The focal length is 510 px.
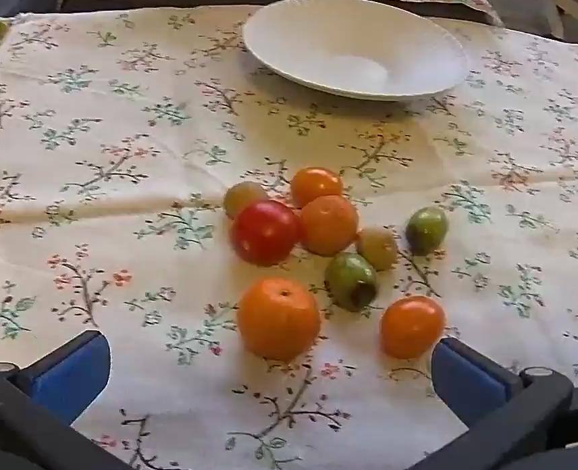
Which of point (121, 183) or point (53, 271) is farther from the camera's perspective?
point (121, 183)

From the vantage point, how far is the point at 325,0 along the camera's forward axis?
502 mm

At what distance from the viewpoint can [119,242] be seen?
0.305 meters

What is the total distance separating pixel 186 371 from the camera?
0.247m

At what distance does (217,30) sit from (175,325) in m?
0.354

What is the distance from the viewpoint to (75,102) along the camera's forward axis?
40.0cm

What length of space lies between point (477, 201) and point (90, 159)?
11.48 inches

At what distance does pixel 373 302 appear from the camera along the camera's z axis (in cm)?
29.1

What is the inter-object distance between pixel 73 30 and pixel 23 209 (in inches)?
9.76

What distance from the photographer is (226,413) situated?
0.234 meters

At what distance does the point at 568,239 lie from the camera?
34.0cm

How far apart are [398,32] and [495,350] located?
35.5 centimetres

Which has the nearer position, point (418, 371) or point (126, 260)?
point (418, 371)

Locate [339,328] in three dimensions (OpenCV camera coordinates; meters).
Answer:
(0.028, 0.052, 0.277)

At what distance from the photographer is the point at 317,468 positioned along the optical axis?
22.0 cm

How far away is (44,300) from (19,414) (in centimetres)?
21.4

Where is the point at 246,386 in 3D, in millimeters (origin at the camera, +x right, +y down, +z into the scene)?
(-21, 76, 245)

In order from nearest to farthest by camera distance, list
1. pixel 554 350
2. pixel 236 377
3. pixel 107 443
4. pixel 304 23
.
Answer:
pixel 107 443, pixel 236 377, pixel 554 350, pixel 304 23

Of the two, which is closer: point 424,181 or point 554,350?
point 554,350

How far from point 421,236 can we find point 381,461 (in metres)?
0.143

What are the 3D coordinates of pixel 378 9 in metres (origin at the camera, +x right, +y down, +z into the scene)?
(0.099, -0.244, 0.503)

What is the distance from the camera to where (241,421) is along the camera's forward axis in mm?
232

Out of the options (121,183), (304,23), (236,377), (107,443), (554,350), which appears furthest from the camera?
(304,23)
